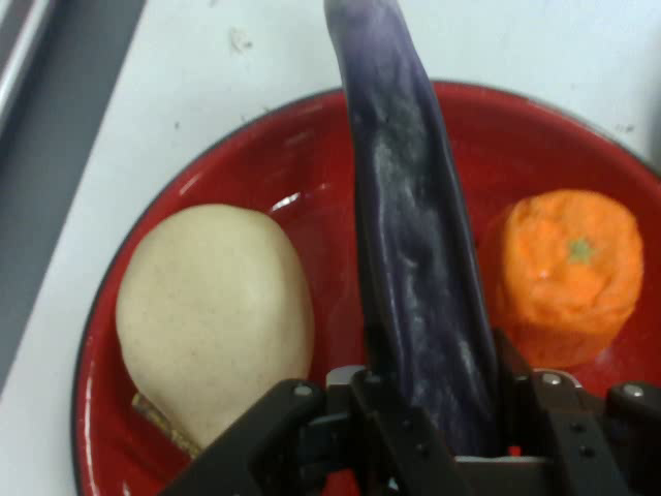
Prompt: If I'm looking through this camera, how far away is the pale beige potato at x=211, y=310 (m)? Leave out the unit.
Response: 0.204

Prompt: Along the viewing direction, how far away is the orange fruit at x=562, y=274 (m)? Leave out the unit.
Response: 0.211

Prompt: Looking at this photo, is the red plate at x=207, y=169 or the eggplant at x=419, y=258 farther from where the picture was taken?
Response: red plate

Prompt: What depth does the camera see the surface at x=92, y=226 at (m)? Leave out the unit.
Response: 0.292

